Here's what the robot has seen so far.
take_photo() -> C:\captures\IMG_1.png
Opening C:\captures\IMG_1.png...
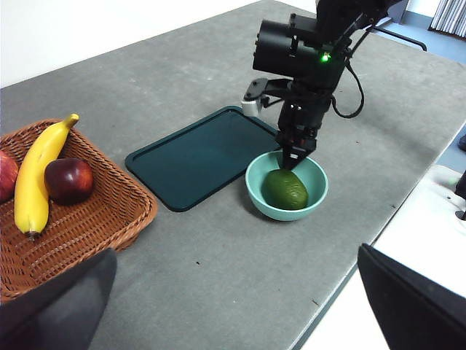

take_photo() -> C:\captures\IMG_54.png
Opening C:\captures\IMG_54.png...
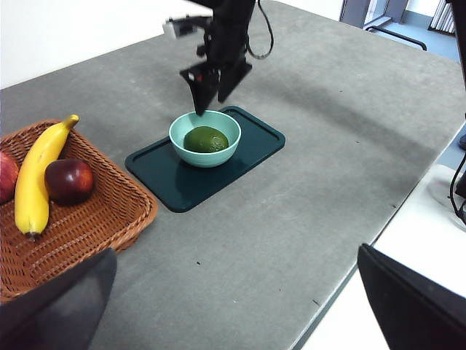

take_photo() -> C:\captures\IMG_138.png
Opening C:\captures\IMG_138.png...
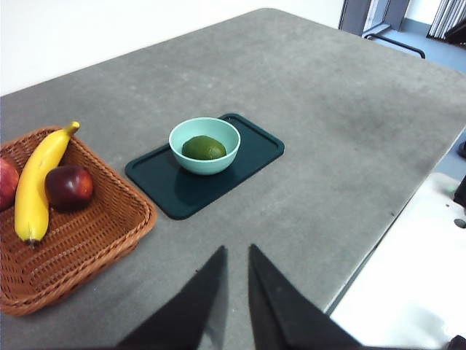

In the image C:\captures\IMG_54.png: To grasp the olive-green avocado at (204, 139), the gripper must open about 2.9 inches.
